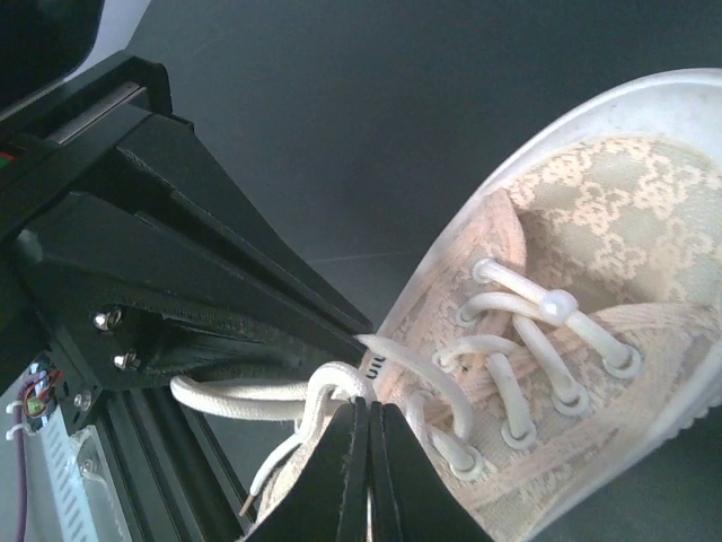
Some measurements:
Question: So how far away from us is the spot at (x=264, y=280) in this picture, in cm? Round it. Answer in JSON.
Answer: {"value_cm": 11}

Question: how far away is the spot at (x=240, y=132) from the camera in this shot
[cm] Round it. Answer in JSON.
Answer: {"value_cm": 33}

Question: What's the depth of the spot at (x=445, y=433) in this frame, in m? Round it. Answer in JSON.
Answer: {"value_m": 0.11}

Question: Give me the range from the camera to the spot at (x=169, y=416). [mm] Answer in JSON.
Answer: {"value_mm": 295}

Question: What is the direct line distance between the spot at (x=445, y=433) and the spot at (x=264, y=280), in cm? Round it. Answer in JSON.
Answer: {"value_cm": 6}

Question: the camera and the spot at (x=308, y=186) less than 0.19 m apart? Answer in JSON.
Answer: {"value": false}

